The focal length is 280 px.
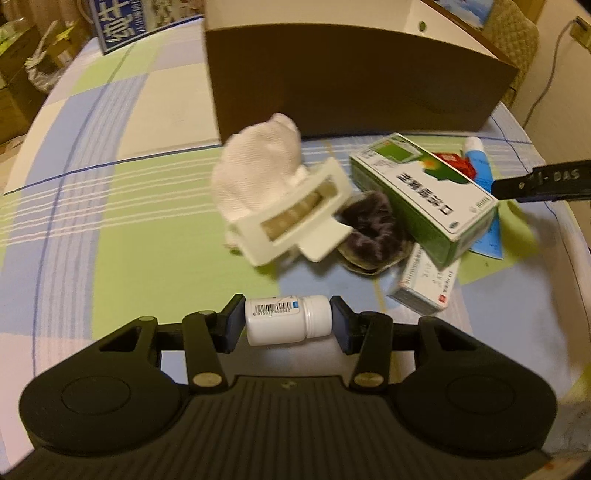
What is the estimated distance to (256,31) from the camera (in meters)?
0.145

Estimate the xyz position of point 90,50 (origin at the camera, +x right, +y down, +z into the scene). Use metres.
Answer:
(-0.408, -0.378, 0.354)

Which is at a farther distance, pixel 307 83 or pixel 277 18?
pixel 277 18

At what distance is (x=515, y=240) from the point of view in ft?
0.720

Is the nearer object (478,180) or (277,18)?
(478,180)

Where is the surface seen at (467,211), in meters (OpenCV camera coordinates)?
(0.115, -0.015, 0.150)

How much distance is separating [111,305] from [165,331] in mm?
121

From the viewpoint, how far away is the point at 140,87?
11.35 inches

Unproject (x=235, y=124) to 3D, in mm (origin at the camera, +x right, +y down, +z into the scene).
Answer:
(-46, -94, 220)

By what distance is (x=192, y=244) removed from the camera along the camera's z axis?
20.0cm

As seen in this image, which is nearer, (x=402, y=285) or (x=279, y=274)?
(x=402, y=285)

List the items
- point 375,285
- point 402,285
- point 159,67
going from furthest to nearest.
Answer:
1. point 159,67
2. point 375,285
3. point 402,285

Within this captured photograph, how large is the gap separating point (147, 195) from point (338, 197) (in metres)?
0.161

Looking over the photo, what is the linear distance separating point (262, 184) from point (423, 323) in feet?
0.450

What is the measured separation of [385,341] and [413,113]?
0.255m

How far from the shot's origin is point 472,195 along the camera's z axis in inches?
6.16

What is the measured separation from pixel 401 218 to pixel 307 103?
0.123 metres

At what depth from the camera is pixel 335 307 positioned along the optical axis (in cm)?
13.0

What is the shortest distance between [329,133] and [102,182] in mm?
231

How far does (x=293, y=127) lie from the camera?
0.671ft

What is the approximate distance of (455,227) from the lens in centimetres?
14.6

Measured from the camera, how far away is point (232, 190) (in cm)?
18.2

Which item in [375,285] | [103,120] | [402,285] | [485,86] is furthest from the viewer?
[103,120]
